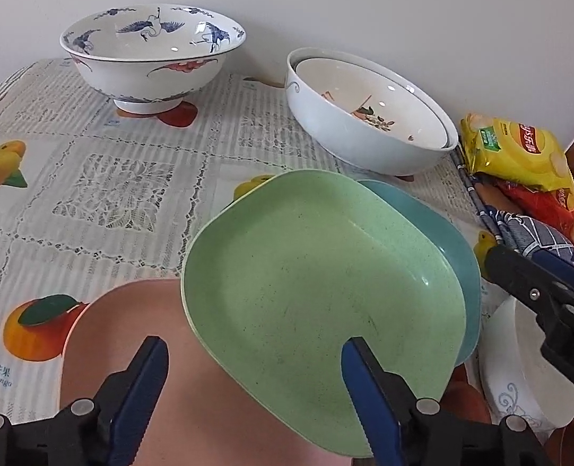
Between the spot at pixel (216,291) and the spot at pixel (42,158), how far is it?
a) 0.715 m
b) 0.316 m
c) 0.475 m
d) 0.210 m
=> d
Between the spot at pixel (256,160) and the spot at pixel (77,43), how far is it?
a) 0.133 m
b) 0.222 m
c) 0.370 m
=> b
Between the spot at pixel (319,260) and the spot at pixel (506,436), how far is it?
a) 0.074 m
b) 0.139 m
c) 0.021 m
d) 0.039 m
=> b
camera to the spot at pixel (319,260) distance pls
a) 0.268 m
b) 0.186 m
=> b
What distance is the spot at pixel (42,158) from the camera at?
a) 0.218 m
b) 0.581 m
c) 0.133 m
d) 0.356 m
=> a
